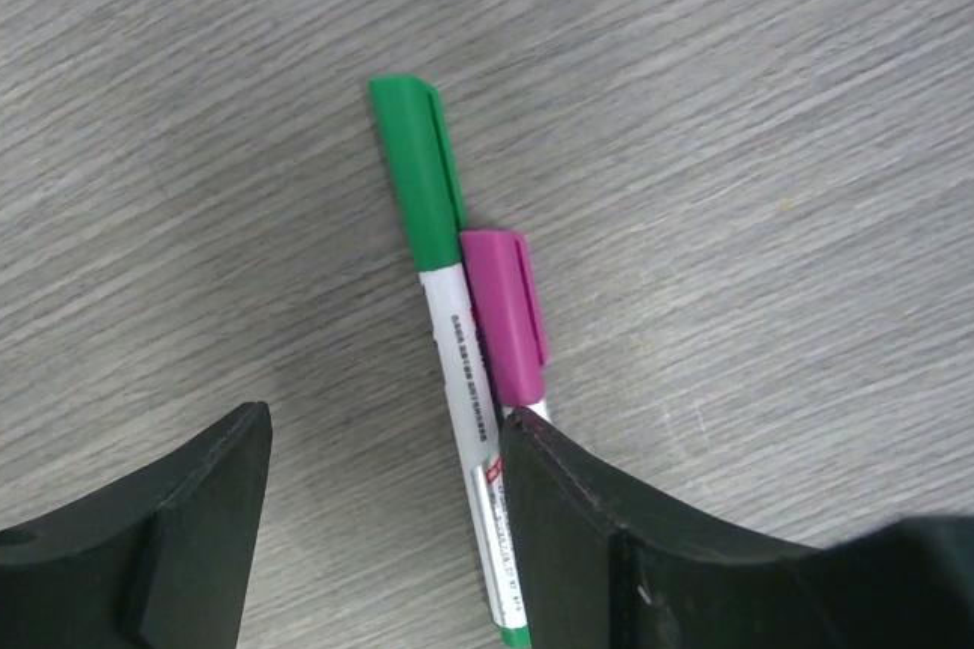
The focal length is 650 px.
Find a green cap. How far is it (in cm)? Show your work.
Position in the image: (404, 97)
Opposite edges: (399, 75), (447, 265)
Size in the image = sqrt((447 - 399)^2 + (265 - 75)^2) = 196 px
Physical size: about 4.1 cm
Depth = focal length * physical size / size in the image = 650 * 4.1 / 196 = 13.6 cm
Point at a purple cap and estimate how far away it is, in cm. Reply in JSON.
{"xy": [497, 255], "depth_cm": 14.1}
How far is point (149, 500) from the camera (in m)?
0.09
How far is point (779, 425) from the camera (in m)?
0.16
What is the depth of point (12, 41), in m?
0.14
